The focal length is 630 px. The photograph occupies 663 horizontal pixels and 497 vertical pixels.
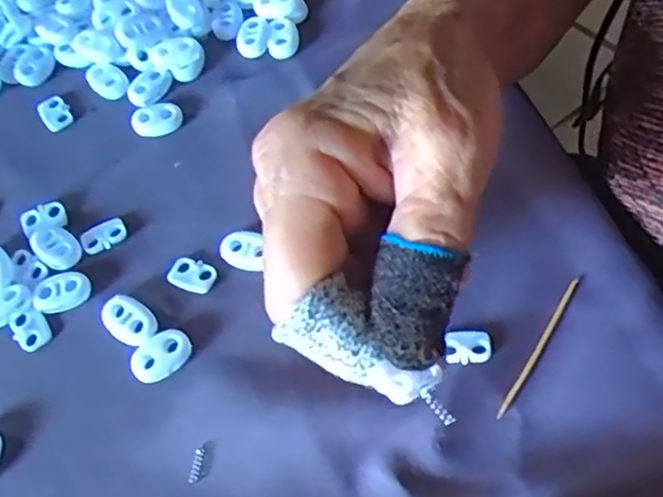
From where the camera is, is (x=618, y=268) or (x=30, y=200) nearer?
(x=618, y=268)

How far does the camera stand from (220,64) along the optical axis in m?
0.295

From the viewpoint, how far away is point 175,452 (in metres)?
0.219

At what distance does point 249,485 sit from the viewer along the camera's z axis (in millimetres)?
214

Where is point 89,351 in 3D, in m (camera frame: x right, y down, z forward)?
(-0.092, 0.039, 0.237)

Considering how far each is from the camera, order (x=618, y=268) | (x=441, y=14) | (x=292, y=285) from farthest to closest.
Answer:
(x=618, y=268) > (x=441, y=14) > (x=292, y=285)

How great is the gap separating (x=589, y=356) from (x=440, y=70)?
0.120 m

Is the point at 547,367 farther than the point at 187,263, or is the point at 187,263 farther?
the point at 187,263

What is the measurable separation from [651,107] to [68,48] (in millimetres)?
260

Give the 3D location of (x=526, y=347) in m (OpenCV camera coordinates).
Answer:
(0.070, 0.036, 0.226)

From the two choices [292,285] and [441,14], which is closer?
[292,285]

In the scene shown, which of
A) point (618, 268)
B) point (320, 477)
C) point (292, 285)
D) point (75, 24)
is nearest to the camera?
point (292, 285)

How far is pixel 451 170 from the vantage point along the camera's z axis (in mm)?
156

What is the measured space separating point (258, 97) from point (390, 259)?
0.507 ft

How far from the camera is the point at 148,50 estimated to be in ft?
0.964

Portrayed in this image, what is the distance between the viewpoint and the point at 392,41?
0.596 feet

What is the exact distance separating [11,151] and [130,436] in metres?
0.147

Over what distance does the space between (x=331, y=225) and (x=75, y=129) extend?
7.13 inches

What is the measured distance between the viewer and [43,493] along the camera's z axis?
218 millimetres

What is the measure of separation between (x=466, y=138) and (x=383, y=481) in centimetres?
11.7

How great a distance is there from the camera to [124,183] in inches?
10.75

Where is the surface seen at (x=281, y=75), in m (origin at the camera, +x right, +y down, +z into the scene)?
(-0.023, -0.079, 0.287)

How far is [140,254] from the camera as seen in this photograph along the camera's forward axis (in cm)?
25.7
